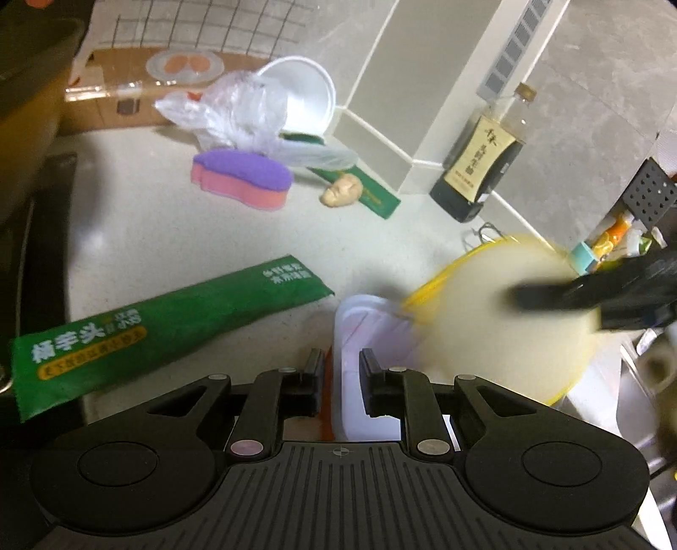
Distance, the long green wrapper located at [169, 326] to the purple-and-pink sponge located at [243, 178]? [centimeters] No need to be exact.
~18 cm
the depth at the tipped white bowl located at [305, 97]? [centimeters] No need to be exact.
~41 cm
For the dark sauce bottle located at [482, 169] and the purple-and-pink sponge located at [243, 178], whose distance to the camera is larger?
The dark sauce bottle
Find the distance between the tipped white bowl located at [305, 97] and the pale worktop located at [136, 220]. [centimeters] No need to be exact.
~31 cm
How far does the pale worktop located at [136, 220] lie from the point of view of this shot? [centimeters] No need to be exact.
~24 cm
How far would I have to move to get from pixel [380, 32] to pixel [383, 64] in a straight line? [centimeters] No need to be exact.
~7 cm
